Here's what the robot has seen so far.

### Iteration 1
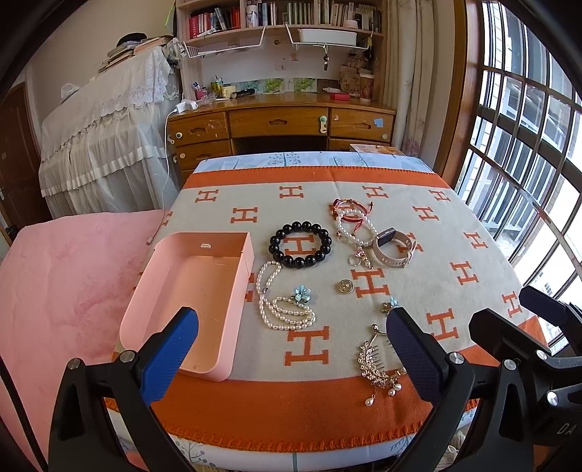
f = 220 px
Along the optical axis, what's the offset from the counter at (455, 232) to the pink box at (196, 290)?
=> -0.07 m

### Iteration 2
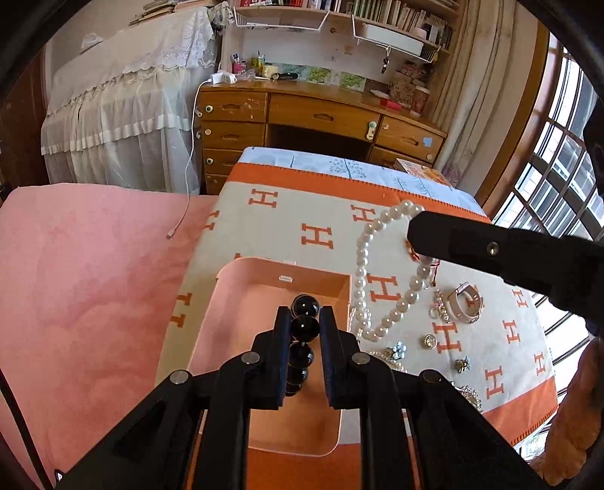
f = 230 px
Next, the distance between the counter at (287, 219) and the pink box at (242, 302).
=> 0.15 m
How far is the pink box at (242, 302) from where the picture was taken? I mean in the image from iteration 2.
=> 0.25 m
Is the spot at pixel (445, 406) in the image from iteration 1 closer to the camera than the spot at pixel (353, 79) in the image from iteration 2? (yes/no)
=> yes
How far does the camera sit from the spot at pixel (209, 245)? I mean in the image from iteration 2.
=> 0.30 m
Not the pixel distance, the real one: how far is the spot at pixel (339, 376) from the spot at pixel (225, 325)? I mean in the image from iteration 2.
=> 0.18 m
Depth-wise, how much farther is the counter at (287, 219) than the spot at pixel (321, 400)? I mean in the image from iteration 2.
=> 0.16 m
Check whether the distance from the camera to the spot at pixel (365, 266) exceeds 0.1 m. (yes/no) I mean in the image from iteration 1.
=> yes
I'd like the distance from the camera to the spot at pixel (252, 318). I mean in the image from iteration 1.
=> 0.25 m
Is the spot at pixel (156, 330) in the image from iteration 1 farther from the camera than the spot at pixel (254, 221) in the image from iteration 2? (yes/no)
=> no
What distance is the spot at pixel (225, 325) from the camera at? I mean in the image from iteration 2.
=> 0.23 m
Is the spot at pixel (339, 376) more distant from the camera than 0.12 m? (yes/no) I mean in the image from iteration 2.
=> no
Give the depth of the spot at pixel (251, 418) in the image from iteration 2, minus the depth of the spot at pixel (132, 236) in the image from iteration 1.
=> -0.38 m
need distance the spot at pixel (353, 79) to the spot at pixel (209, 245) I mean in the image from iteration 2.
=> 1.43 m
